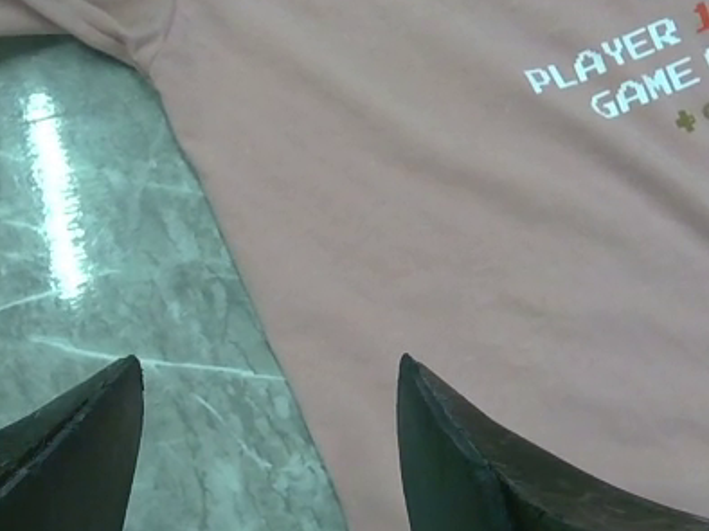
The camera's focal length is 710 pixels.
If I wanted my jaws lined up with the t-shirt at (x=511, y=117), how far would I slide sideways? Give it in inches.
4.1 in right
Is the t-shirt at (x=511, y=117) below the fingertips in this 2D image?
no
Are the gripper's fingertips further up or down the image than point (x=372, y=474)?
up
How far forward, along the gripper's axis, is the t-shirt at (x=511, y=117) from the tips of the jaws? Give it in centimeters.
18.6 cm
